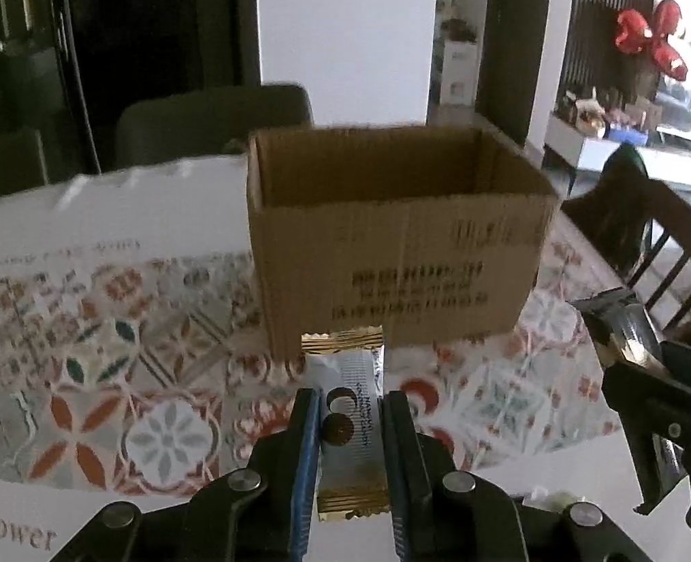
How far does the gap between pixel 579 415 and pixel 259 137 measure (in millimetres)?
372

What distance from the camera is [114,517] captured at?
0.194 feet

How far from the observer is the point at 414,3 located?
116.8cm

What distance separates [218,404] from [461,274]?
217mm

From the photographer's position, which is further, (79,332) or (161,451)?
(79,332)

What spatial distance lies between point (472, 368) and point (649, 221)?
505 mm

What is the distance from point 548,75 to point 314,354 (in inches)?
108.90

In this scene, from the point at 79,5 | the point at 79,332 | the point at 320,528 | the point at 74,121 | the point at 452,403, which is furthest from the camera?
the point at 74,121

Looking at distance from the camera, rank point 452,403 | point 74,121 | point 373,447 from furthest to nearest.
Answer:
1. point 74,121
2. point 452,403
3. point 373,447

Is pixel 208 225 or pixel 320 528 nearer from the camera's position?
pixel 320 528

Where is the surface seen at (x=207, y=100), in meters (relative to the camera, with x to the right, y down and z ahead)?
(-0.247, -0.327, 0.677)

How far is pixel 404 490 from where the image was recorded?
7.6 centimetres

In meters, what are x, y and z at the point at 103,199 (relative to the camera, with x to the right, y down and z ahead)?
(-0.393, -0.136, 0.592)

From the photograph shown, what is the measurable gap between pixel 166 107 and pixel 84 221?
263 millimetres

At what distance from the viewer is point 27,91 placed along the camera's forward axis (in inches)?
47.01

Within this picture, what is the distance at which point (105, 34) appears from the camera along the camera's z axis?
118.5cm

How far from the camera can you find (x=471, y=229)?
0.932ft

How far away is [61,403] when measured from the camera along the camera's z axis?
0.303 metres

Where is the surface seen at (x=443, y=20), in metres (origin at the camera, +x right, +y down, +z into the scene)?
(0.867, -2.350, 3.162)

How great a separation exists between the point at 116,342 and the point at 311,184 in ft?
0.809

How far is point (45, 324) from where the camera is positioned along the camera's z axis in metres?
0.378

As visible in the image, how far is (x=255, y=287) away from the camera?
1.395ft

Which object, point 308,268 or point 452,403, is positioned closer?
point 308,268
